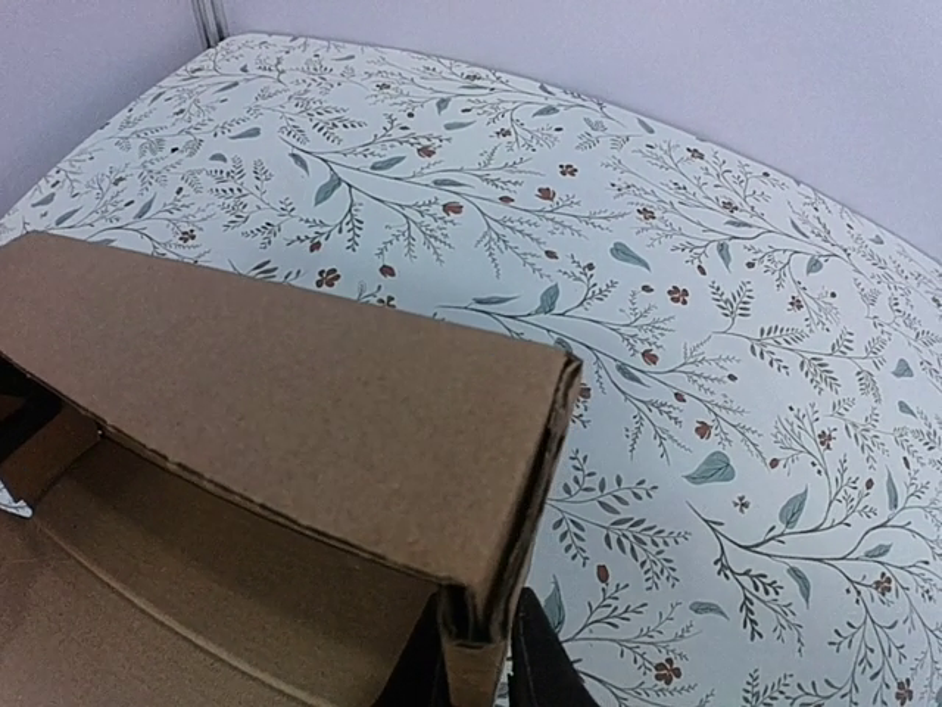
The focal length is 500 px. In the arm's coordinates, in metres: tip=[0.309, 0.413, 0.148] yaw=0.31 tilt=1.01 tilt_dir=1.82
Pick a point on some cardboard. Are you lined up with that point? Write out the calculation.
Cardboard: pixel (358, 455)
Going straight down, the gripper lands at: (451, 627)
Gap right in the image ≈ -0.019 m
Gap up in the image ≈ 0.017 m
Image right, in the arm's axes = (cos(yaw), sin(yaw)) = (cos(0.31), sin(0.31)) = (0.952, 0.305)
Image up, in the arm's axes = (-sin(yaw), cos(yaw)) = (-0.305, 0.952)
Move = gap right · image right + gap up · image up = -0.019 · (0.952, 0.305) + 0.017 · (-0.305, 0.952) = (-0.023, 0.010) m
New position = tip + move = (0.309, 0.413) + (-0.023, 0.010) = (0.286, 0.423) m
Length of the move = √((-0.023)² + 0.010²) = 0.025 m
Lined up (within 0.02 m)? 0.025 ≥ 0.02, so no
